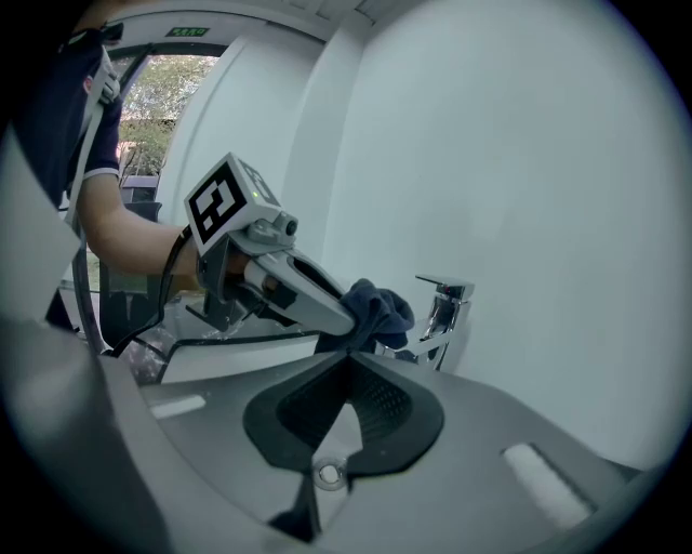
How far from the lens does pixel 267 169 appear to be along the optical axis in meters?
0.548

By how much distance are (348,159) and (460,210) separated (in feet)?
1.573

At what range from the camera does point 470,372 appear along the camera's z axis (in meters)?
0.207

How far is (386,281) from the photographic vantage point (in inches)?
14.89

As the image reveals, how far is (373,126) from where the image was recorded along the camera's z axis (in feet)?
1.430

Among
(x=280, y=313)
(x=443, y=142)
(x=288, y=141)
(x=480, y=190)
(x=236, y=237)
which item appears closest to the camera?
(x=236, y=237)

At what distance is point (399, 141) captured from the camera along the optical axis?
0.354 meters

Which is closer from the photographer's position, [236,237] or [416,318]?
[236,237]

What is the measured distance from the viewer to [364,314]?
0.138m

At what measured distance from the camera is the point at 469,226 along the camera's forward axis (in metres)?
0.230

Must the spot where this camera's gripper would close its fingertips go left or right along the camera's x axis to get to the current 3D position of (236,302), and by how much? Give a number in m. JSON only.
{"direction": "left", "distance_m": 0.100}

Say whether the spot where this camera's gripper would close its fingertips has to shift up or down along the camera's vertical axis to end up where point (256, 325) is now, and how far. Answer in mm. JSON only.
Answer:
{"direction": "down", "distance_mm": 57}

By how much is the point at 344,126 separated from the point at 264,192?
2.408ft

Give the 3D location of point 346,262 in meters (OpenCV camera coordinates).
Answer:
(-0.001, -0.035, 0.513)

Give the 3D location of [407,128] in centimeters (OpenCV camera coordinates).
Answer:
(15.8, -38.1, 33.0)

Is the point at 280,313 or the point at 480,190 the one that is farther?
the point at 480,190

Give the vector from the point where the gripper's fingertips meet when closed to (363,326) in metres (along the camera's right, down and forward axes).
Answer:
(0.022, -0.007, 0.030)

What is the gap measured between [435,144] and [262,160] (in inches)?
24.88

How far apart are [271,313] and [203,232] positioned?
118 mm

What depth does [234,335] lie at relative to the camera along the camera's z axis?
0.853 ft

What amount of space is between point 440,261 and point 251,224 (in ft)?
0.965

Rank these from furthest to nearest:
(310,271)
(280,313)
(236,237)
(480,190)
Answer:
(480,190) → (310,271) → (280,313) → (236,237)

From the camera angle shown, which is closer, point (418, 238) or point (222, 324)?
point (222, 324)

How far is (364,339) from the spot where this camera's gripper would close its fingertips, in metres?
0.038

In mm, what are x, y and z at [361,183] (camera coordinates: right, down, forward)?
(46, -283, 474)

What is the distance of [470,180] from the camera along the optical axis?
0.222 meters

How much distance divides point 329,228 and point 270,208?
0.509 m
